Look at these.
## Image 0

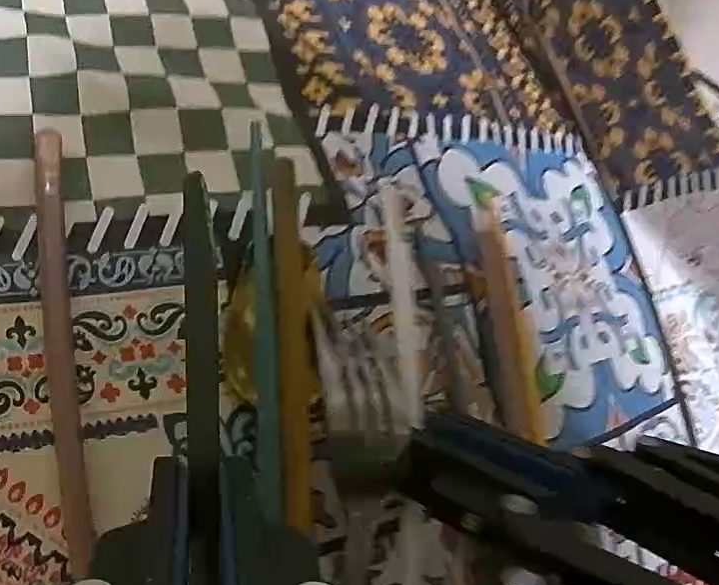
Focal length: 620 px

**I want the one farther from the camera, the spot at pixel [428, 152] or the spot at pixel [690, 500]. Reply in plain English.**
It would be the spot at pixel [428, 152].

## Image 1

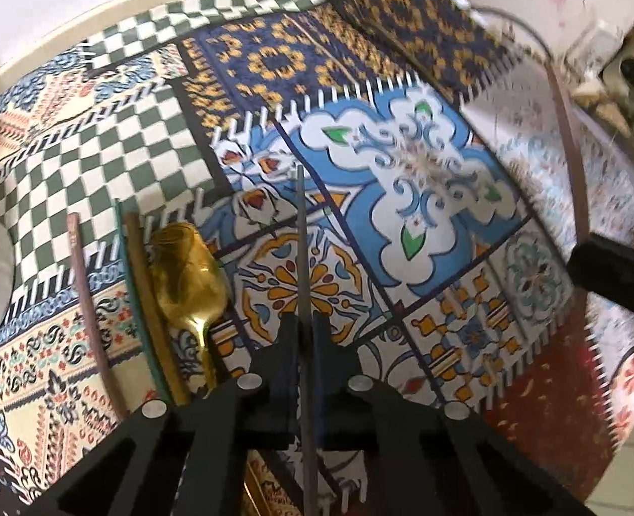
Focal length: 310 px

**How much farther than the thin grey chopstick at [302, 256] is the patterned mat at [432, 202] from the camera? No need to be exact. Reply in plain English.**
The patterned mat at [432, 202] sits 28mm further back.

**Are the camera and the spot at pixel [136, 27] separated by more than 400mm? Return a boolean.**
False

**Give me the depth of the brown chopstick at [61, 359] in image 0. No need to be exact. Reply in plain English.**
It's roughly 131mm from the lens.

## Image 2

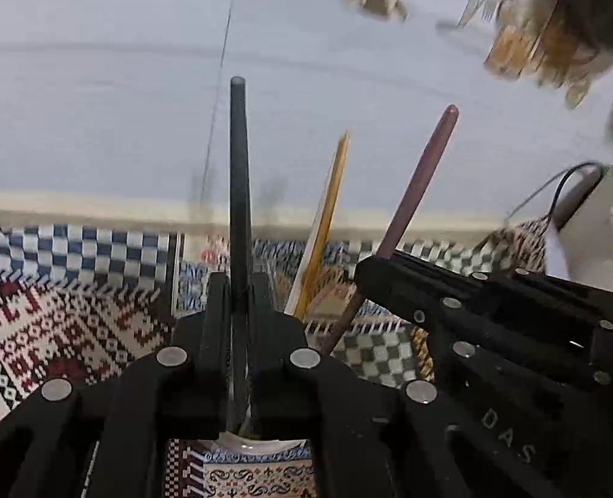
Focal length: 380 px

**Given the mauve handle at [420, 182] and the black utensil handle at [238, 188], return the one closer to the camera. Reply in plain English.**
The black utensil handle is nearer the lens.

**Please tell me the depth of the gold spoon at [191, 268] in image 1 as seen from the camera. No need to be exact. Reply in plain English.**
About 124mm.

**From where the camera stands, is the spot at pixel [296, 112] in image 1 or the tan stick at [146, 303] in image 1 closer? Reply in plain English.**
Closer: the tan stick at [146, 303] in image 1

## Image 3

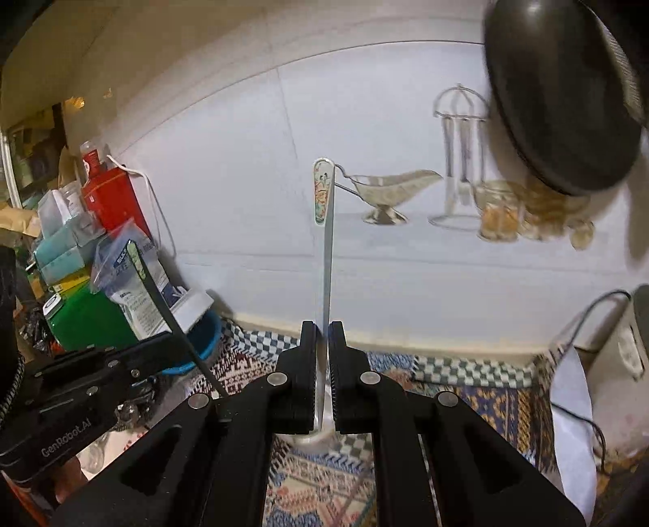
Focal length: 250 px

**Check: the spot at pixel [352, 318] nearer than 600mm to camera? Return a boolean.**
True

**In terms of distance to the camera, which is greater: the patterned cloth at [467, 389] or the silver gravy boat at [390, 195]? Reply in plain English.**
The patterned cloth lies farther out.

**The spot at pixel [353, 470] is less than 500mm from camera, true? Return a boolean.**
True

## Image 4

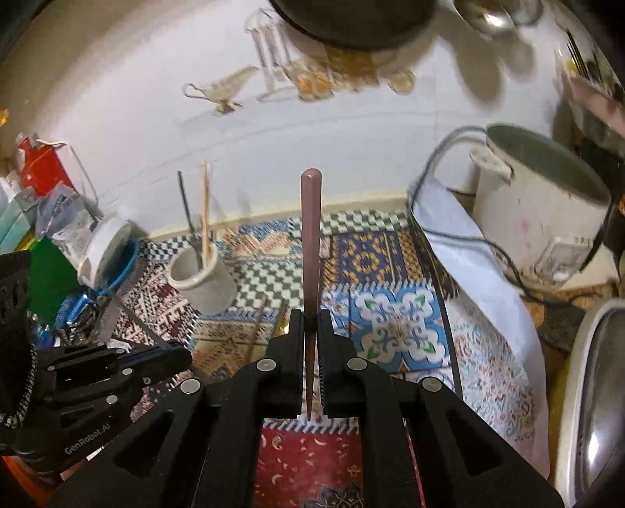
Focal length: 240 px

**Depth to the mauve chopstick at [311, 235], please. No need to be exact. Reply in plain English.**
Around 93mm.

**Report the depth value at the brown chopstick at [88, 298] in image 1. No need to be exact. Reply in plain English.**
Approximately 121mm.

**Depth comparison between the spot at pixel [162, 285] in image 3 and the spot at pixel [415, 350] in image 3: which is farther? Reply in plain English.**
I think the spot at pixel [162, 285] in image 3.

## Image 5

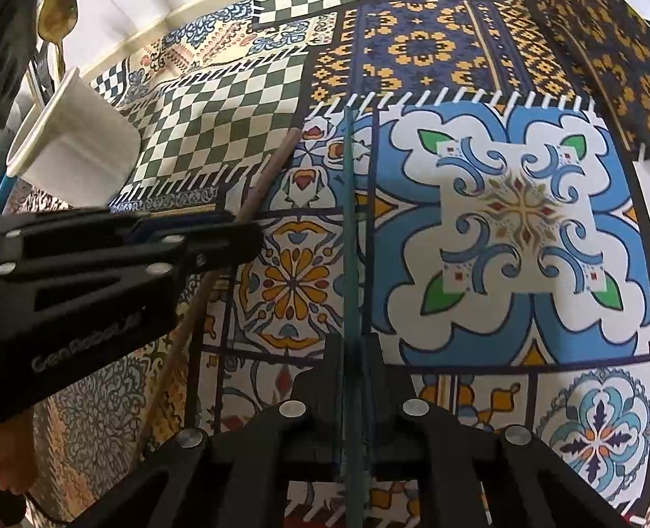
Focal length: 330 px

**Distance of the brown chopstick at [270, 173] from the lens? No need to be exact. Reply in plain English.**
It's roughly 161mm from the lens.

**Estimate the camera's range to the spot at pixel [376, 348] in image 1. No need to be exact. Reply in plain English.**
Around 136mm.

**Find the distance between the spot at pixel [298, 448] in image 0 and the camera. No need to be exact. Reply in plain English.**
I'd say 139mm.

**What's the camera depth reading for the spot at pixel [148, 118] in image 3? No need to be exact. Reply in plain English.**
Estimated at 309mm.

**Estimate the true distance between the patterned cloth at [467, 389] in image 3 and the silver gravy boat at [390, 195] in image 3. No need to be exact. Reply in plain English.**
~321mm

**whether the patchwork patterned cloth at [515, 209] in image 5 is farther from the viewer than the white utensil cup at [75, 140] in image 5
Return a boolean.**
False

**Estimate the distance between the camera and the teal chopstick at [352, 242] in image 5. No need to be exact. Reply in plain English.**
Close to 138mm.

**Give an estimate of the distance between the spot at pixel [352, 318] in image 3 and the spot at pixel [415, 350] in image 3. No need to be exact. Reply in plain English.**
Somewhere around 118mm.

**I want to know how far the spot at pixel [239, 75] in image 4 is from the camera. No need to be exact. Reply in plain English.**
That's 280mm.

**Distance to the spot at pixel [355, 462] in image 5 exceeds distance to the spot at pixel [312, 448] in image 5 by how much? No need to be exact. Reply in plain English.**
I'd say 37mm.

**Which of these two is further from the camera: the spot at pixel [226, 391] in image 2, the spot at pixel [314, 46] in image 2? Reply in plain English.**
It would be the spot at pixel [314, 46] in image 2.

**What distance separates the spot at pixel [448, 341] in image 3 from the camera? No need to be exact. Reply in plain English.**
It's about 354mm away.

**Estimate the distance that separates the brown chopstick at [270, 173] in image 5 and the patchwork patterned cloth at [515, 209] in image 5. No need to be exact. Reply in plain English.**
My estimate is 117mm.

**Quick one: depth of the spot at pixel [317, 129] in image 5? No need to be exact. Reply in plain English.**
I'd estimate 164mm.

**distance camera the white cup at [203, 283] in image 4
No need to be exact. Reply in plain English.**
312mm or so.

